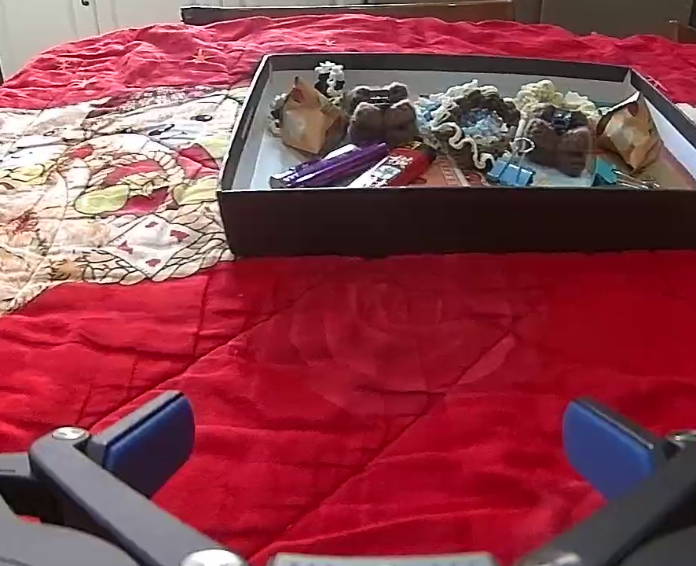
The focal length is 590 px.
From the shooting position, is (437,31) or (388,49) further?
(437,31)

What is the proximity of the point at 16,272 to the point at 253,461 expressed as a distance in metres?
0.20

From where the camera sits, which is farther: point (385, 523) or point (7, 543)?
point (385, 523)

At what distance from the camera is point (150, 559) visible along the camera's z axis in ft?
0.21

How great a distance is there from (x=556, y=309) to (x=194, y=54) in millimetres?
459

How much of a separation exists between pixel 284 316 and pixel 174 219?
0.11 metres

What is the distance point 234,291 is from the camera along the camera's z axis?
0.29m

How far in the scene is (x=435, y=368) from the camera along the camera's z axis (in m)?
0.25

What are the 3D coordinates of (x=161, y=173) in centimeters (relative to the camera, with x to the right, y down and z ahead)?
(-12.9, -7.4, 38.4)

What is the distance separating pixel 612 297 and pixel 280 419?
0.18 m

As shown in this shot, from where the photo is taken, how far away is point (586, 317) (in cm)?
27.3

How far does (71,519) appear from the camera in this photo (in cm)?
7.9

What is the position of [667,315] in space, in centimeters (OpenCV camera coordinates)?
(16.5, 1.8, 27.0)

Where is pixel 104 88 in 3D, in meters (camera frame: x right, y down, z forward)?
(-0.239, -0.185, 0.511)

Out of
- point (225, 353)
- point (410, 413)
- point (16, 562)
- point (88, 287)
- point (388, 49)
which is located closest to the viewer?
point (16, 562)

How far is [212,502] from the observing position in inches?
7.90

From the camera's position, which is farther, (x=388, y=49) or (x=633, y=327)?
(x=388, y=49)

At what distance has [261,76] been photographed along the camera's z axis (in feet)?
1.39

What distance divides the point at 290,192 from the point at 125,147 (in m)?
0.20

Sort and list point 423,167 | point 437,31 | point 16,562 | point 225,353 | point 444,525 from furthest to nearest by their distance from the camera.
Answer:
point 437,31 > point 423,167 > point 225,353 > point 444,525 > point 16,562

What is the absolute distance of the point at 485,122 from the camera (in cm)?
39.5

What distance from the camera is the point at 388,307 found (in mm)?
281

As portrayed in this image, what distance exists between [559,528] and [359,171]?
248mm
